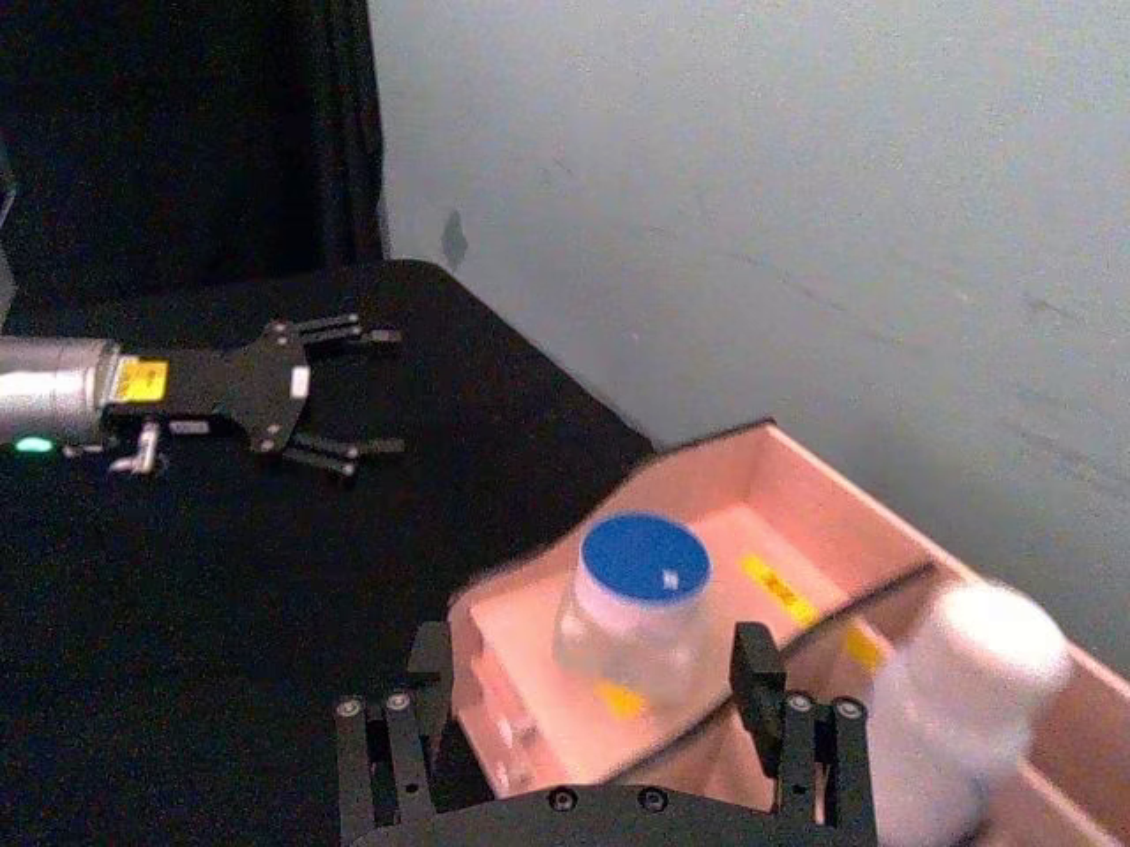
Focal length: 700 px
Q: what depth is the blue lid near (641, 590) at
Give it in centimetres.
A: 25.0 cm
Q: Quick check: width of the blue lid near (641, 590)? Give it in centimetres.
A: 4.8 cm
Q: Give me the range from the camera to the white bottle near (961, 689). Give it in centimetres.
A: 19.4 cm
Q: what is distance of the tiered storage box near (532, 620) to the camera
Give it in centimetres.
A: 31.9 cm
